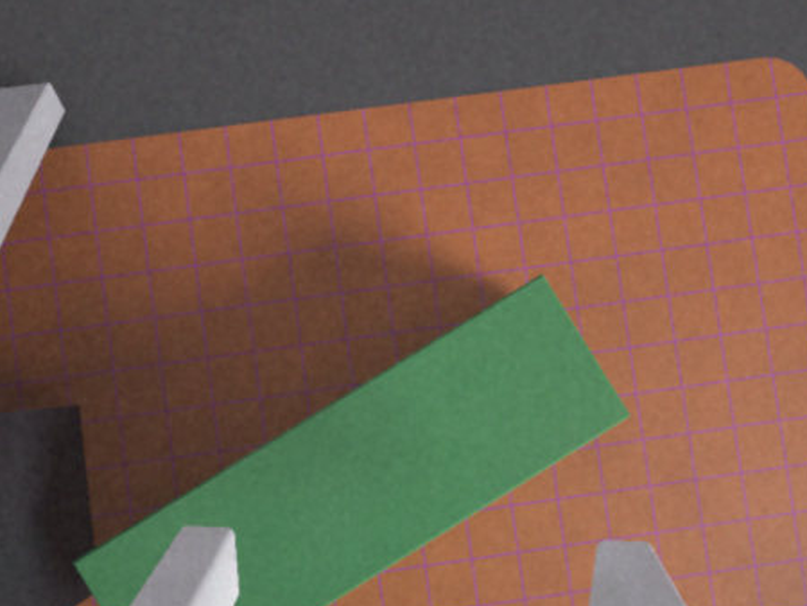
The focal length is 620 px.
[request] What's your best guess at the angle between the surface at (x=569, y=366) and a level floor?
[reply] 0 deg.
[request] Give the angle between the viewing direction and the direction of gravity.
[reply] 6 deg.
